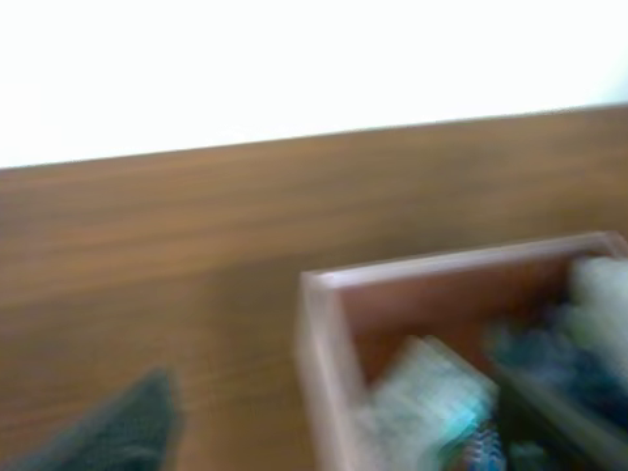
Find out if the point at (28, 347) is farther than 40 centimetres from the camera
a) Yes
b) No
b) No
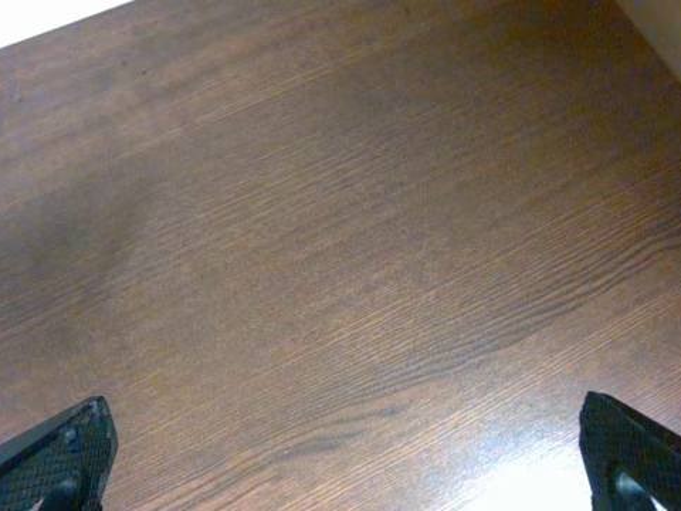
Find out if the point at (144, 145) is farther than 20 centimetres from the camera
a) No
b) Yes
b) Yes
